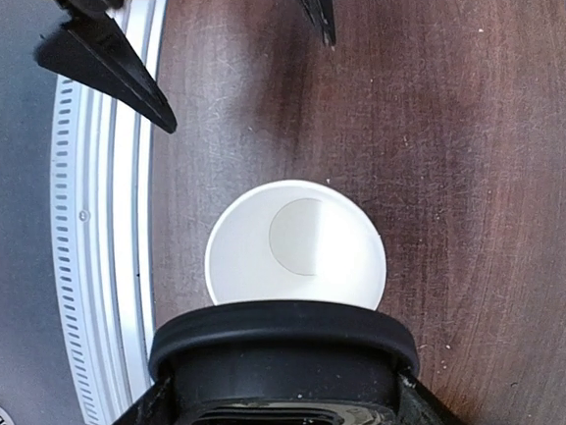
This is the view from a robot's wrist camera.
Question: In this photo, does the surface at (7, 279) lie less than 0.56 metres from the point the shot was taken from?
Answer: yes

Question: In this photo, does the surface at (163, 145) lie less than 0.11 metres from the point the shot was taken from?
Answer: no

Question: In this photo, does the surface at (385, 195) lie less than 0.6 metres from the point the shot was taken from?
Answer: yes

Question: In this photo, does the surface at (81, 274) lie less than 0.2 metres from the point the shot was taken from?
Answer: no

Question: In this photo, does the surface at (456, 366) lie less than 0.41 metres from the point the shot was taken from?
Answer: yes

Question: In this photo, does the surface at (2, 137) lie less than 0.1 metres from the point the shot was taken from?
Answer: no

